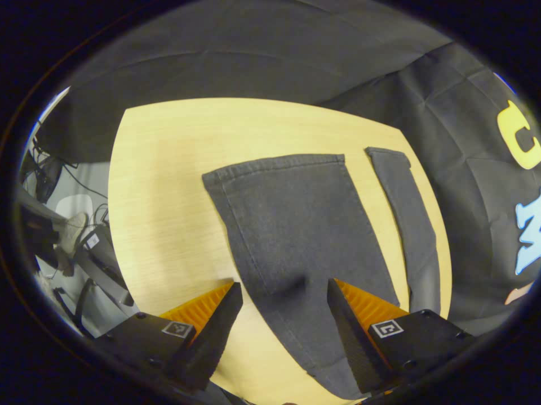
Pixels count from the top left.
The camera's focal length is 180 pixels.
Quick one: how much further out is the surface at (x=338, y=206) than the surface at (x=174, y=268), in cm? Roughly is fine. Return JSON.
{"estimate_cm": 10}
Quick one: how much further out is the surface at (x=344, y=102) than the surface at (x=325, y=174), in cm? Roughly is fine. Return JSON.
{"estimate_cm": 77}
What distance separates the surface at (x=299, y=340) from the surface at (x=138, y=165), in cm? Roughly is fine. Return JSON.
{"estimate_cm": 30}
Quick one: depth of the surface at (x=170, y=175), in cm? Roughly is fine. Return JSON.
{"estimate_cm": 18}
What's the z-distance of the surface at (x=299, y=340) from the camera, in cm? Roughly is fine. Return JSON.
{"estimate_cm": 15}
